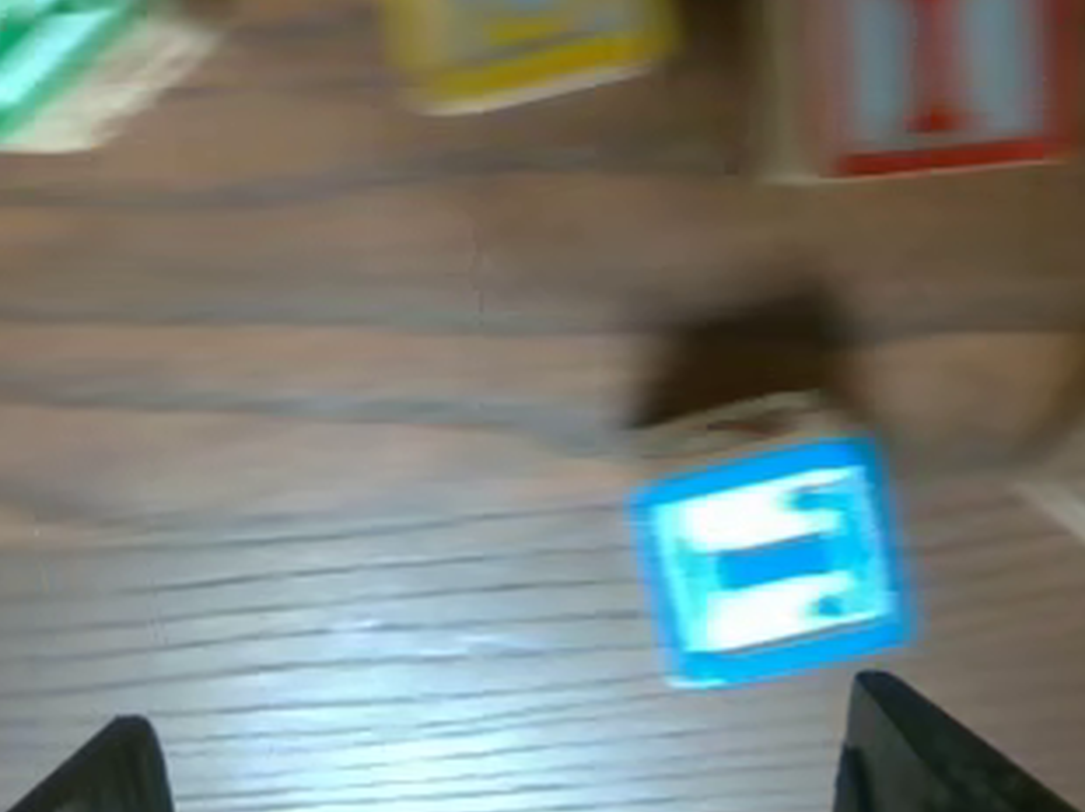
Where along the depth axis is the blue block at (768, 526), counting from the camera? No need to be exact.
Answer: About 15 centimetres.
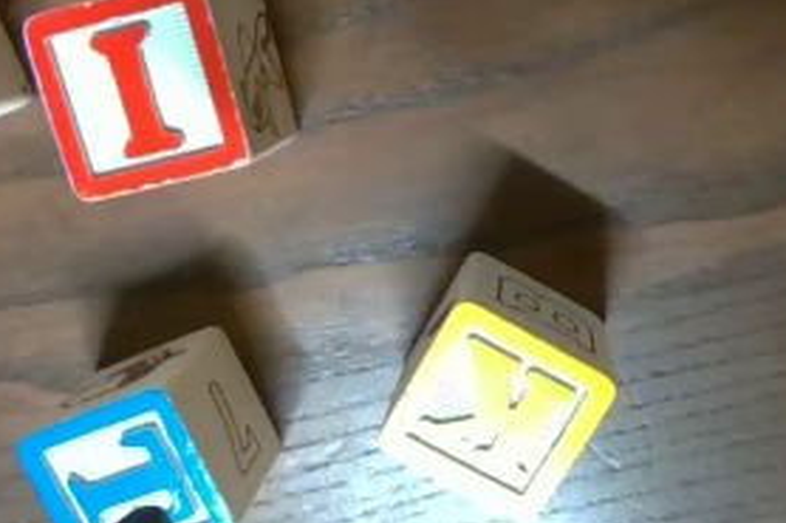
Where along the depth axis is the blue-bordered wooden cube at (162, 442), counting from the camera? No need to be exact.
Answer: About 16 centimetres.
